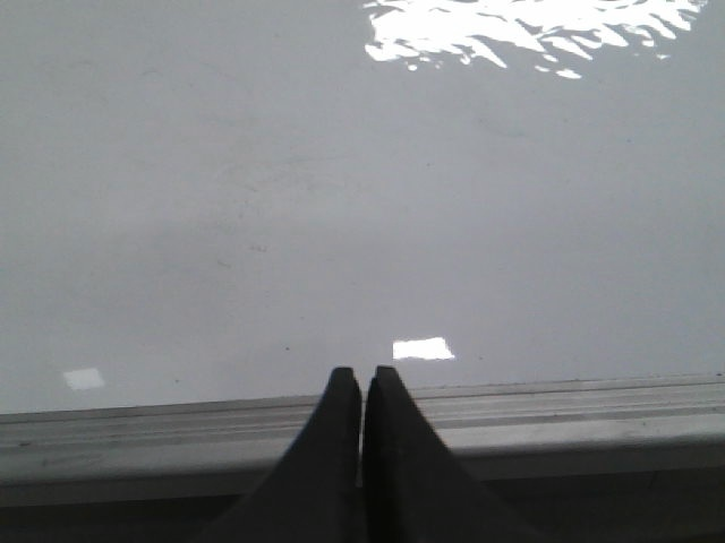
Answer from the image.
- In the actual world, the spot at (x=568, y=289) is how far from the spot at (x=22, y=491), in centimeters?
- 18.2 centimeters
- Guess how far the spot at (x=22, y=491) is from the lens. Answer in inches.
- 6.8 inches
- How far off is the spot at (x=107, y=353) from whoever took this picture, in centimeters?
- 17.9 centimeters
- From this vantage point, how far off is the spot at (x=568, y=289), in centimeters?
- 18.3 centimeters
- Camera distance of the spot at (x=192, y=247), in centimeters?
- 18.3 centimeters
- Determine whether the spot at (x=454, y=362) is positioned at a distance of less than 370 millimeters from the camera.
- Yep
